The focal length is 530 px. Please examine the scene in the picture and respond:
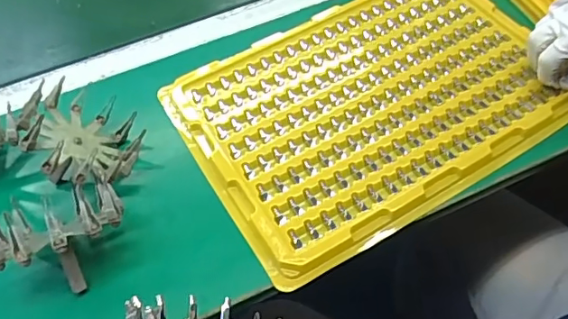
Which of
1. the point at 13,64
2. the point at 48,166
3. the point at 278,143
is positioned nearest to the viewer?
the point at 48,166

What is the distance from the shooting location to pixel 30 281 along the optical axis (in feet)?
1.477

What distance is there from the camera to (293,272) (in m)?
0.434

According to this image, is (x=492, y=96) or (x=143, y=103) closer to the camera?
(x=492, y=96)

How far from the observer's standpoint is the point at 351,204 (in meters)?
0.469

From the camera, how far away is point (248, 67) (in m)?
0.566

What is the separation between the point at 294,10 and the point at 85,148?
0.964 ft

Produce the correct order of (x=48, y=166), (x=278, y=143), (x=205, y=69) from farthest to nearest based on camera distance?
(x=205, y=69)
(x=278, y=143)
(x=48, y=166)

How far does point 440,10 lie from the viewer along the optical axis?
591mm

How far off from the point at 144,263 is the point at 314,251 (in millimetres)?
147

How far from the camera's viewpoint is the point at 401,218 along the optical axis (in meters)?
0.459

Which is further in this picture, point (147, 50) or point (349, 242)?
point (147, 50)

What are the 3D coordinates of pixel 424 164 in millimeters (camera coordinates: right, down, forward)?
(130, 4, 491)

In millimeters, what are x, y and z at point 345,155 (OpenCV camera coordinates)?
(57, -4, 496)

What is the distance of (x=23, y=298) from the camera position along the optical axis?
0.444 metres

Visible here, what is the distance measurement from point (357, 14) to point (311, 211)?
25.6 centimetres

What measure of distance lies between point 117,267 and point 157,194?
0.079 meters

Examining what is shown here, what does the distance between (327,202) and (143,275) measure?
16.9 cm

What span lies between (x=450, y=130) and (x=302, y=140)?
0.460 ft

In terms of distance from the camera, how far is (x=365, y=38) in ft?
1.878

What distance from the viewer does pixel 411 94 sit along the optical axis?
53.1 cm

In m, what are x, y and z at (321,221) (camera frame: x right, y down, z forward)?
(0.033, 0.053, 0.462)

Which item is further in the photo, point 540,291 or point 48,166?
point 540,291
